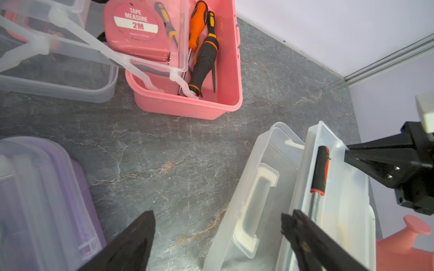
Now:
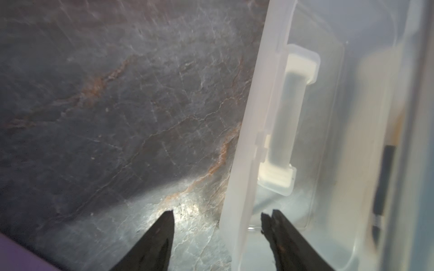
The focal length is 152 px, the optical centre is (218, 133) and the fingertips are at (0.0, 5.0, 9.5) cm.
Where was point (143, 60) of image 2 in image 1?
[192, 158]
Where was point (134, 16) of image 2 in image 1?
[194, 139]
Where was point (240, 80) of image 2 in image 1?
[235, 177]
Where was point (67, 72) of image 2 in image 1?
[160, 157]
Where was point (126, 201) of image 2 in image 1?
[159, 233]
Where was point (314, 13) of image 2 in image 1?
[278, 151]
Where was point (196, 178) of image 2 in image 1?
[199, 231]
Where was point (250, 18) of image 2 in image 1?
[245, 148]
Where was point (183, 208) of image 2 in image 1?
[186, 250]
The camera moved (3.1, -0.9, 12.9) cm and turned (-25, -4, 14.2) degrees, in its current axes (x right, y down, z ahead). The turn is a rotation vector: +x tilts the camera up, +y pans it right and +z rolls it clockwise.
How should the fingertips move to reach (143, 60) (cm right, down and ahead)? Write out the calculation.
Same point in image 1: (192, 158)
Lens distortion: small
With the camera's turn undone = (192, 158) rotated by (25, 4, -14.2) degrees = (201, 96)
Disparity in x = 201 - 143 = 58 px
Pixels from centre = 201 - 218 = -17 px
Depth = (focal length · move right - pixels from centre · move ahead) / disparity = (152 · 3.1 - (-17) · 12.9) / 58 = (471.2 - (-219.3)) / 58 = 690.5 / 58 = 11.9 cm
Right of the camera ≈ -5.9 cm
Down from the camera ≈ -5.4 cm
Offset = (right, down, depth) - fingertips = (-5.9, -5.4, 11.9) - (0.0, 5.0, 9.5) = (-5.9, -10.4, 2.4) cm
Between the fingers? no
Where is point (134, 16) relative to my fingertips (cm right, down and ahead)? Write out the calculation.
Same point in image 1: (194, 139)
Lens distortion: small
With the camera's turn undone = (194, 139) rotated by (25, 4, -14.2) degrees = (197, 75)
Disparity in x = 197 - 134 = 63 px
Pixels from centre = 197 - 218 = -21 px
Depth = (focal length · move right - pixels from centre · move ahead) / disparity = (152 · 3.1 - (-21) · 12.9) / 63 = (471.2 - (-270.9)) / 63 = 742.1 / 63 = 11.8 cm
Right of the camera ≈ -6.5 cm
Down from the camera ≈ -8.5 cm
Offset = (right, down, depth) - fingertips = (-6.5, -8.5, 11.8) - (0.0, 5.0, 9.5) = (-6.5, -13.5, 2.3) cm
Between the fingers? no
